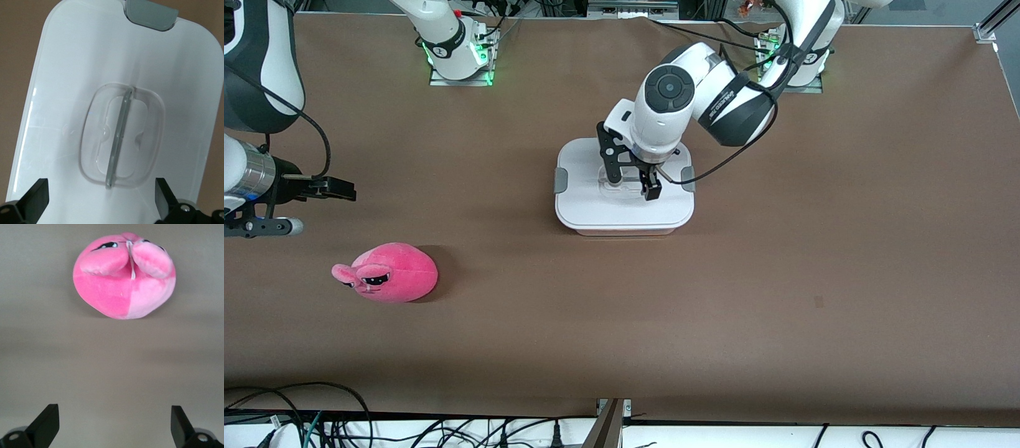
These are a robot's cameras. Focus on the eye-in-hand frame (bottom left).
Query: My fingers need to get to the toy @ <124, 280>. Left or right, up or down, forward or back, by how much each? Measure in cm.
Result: 0.5 cm to the right, 13.1 cm up, 12.2 cm forward.
